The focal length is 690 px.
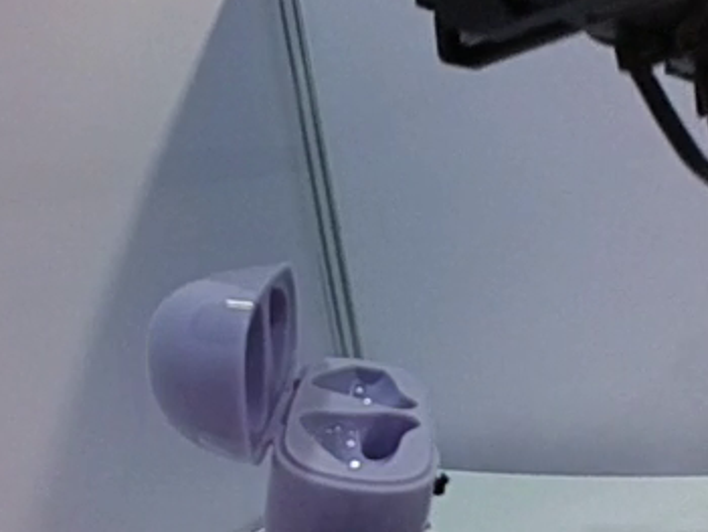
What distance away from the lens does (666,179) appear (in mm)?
799

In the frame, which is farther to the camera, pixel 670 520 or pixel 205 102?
pixel 205 102

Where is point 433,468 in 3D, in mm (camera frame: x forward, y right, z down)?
(82, 10, 25)

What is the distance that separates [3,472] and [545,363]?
697 mm

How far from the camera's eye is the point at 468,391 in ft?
3.311

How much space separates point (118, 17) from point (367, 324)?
1.950 feet

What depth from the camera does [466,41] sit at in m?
0.200

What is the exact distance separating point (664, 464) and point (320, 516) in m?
0.923

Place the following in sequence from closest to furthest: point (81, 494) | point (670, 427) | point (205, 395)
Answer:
point (205, 395) < point (81, 494) < point (670, 427)

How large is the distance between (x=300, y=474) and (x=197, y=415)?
1.5 cm

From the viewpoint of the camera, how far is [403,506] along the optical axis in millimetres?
76

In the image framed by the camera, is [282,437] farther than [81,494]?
No

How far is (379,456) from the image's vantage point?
8.6 cm

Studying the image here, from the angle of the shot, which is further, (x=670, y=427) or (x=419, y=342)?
(x=419, y=342)

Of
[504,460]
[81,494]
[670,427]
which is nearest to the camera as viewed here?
[81,494]

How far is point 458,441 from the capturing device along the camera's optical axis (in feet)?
3.392

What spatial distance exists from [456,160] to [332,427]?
0.899 metres

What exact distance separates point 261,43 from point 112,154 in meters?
0.350

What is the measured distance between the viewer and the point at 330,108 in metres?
1.053

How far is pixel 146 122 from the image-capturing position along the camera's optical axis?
0.806 m

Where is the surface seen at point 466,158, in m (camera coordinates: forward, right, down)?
(0.945, 0.157, -0.148)

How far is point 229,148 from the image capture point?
3.042ft

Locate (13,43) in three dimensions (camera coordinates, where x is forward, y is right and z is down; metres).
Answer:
(0.652, -0.367, -0.235)
